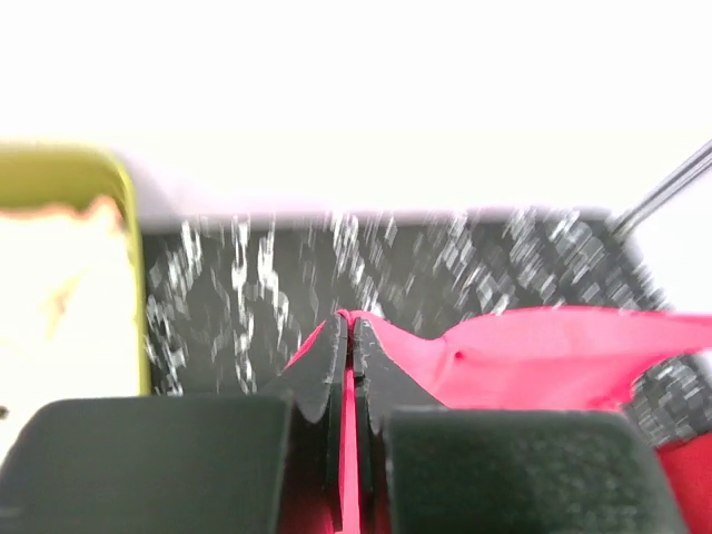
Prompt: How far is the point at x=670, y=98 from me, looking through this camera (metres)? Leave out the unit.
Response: 0.641

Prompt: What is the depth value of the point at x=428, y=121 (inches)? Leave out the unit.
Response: 22.8

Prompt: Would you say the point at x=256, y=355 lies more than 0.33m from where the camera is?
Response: Yes

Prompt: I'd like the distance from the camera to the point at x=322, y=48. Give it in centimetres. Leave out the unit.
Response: 45.3

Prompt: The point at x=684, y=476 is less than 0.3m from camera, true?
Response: No

